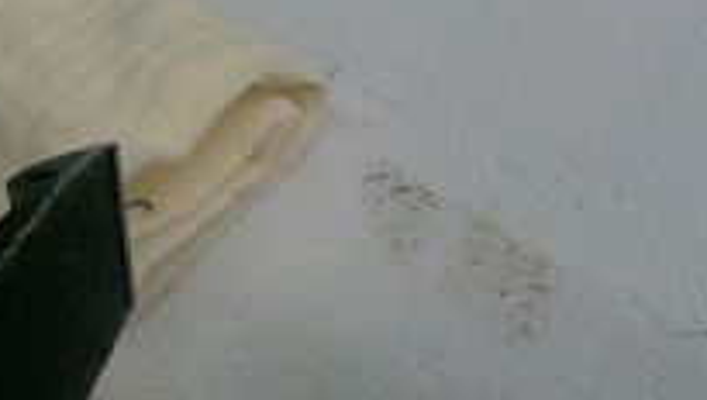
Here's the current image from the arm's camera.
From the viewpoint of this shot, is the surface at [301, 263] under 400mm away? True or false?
true
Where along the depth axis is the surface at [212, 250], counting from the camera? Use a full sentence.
The estimated depth of the surface at [212, 250] from the camera is 163mm.
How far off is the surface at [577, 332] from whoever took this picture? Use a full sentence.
The z-distance from the camera to the surface at [577, 332] is 153mm.
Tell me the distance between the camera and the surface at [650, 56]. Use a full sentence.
The camera sees the surface at [650, 56] at a depth of 203mm.
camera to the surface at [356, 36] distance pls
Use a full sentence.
The camera's distance to the surface at [356, 36] comes out to 205mm.
